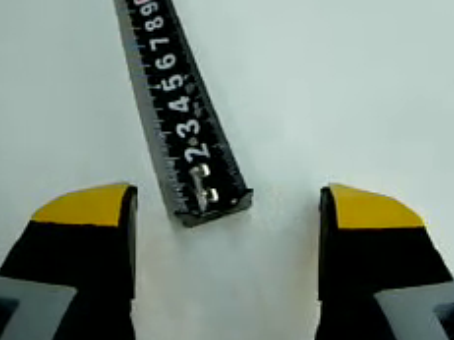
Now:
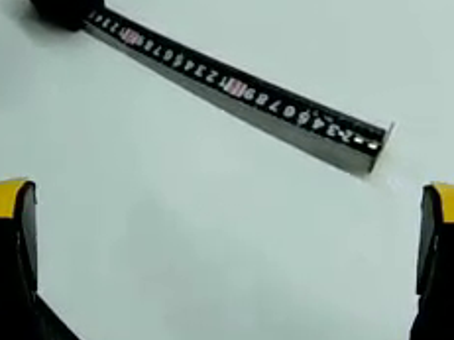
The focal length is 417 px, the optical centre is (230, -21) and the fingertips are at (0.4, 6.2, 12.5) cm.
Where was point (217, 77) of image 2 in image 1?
out of view
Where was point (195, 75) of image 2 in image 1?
out of view
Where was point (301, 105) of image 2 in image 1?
[184, 64]
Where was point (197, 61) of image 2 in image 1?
out of view
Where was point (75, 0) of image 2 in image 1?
out of view
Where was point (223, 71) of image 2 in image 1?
out of view
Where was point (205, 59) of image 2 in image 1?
out of view
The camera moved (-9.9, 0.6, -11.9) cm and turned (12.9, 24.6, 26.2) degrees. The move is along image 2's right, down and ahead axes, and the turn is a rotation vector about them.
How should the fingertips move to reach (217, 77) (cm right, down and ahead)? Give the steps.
In image 1: out of view, so can't triangulate
Estimated depth ≈ 27.6 cm
Right of the camera = (x − centre x) × depth / focal length = (217 − 230) × 27.6 / 417 = -0.9 cm
Down from the camera = (y − centre y) × depth / focal length = (77 − (-21)) × 27.6 / 417 = 6.5 cm
From the fingertips = (right, down, depth) − fingertips = (-0.9, 6.5, 27.6) − (0.4, 6.2, 12.5) = (-1.3, 0.3, 15.1) cm
Would the fingertips close on that exact spot? no
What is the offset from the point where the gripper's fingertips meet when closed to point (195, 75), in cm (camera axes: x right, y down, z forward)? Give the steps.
In image 1: out of view, so can't triangulate
Estimated depth ≈ 28.0 cm
Right of the camera ≈ -2.4 cm
Down from the camera ≈ 6.6 cm
From the fingertips = (right, down, depth) − fingertips = (-2.4, 6.6, 28.0) − (0.4, 6.2, 12.5) = (-2.8, 0.4, 15.5) cm
Would the fingertips close on that exact spot? no
